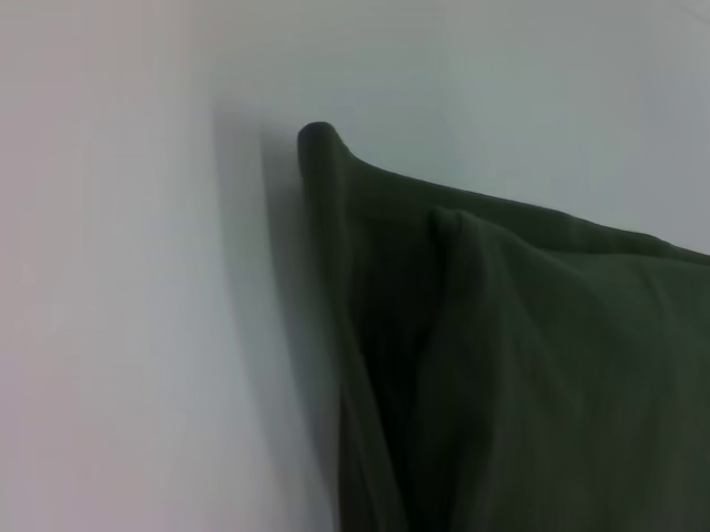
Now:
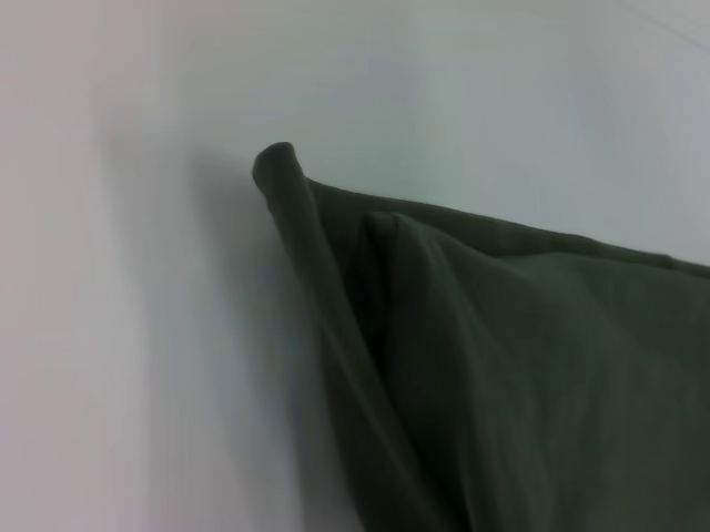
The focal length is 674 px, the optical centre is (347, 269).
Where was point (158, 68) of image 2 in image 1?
[232, 52]
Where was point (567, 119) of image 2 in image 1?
[626, 120]
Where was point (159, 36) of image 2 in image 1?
[233, 21]
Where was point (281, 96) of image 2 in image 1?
[349, 86]
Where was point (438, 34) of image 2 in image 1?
[500, 31]
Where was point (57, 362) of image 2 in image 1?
[136, 338]
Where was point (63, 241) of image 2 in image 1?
[143, 218]
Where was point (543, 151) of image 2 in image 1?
[602, 151]
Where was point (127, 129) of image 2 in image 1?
[203, 111]
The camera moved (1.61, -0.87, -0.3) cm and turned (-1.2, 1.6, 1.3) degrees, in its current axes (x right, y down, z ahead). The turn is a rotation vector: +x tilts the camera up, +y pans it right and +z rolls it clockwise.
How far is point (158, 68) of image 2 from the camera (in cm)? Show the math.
In image 1: (232, 52)
Lens distortion: small
Without the rotation = (232, 52) rotated by (1.2, -1.6, -1.3) degrees = (207, 38)
Disparity in x = 207 − 158 = 49 px
Pixels from centre = 207 − 347 = -140 px
Depth = (focal length × move right − pixels from centre × move ahead) ÷ disparity = (674 × 1.61 − (-140) × (-0.3)) ÷ 49 = (1085.14 − 42) ÷ 49 = 1043.14 ÷ 49 = 21.3 cm
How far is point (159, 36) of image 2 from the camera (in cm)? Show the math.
In image 1: (233, 21)
Lens distortion: small
Without the rotation = (233, 21) rotated by (1.2, -1.6, -1.3) degrees = (207, 6)
Disparity in x = 207 − 159 = 48 px
Pixels from centre = 207 − 347 = -140 px
Depth = (focal length × move right − pixels from centre × move ahead) ÷ disparity = (674 × 1.61 − (-140) × (-0.3)) ÷ 48 = (1085.14 − 42) ÷ 48 = 1043.14 ÷ 48 = 21.7 cm
